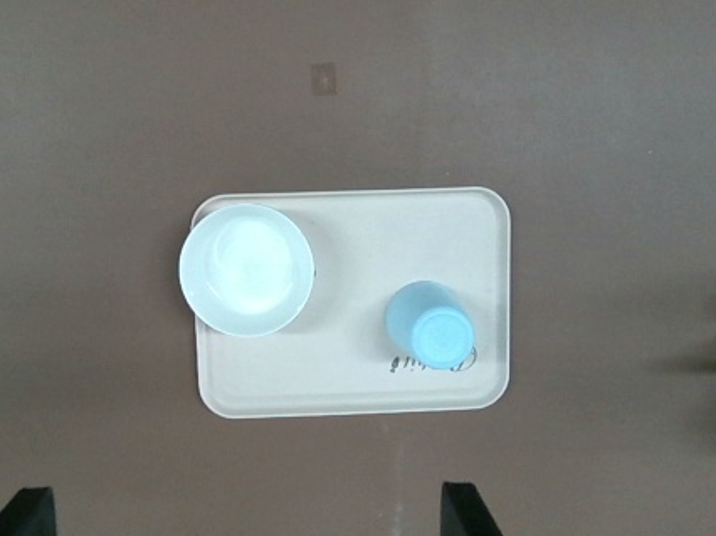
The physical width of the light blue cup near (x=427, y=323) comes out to 2.6 in.
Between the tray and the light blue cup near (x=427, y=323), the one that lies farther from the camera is the tray.
